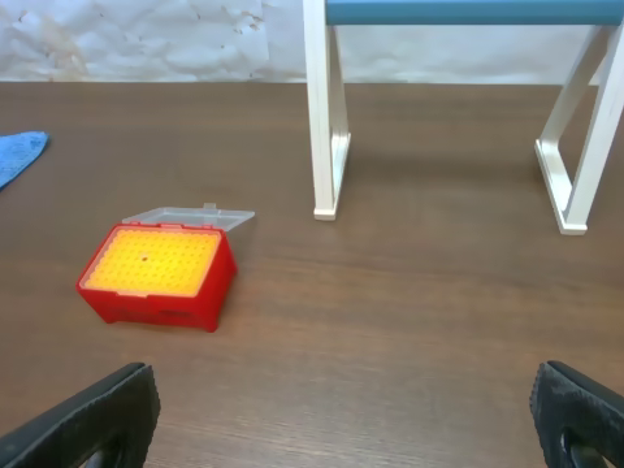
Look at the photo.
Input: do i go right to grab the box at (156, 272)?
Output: No
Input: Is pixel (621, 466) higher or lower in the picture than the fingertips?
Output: Lower
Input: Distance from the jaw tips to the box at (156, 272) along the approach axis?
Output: 257 millimetres
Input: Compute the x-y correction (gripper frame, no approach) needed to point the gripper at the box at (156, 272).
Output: Left 179 millimetres / down 143 millimetres
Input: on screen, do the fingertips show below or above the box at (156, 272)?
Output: Below
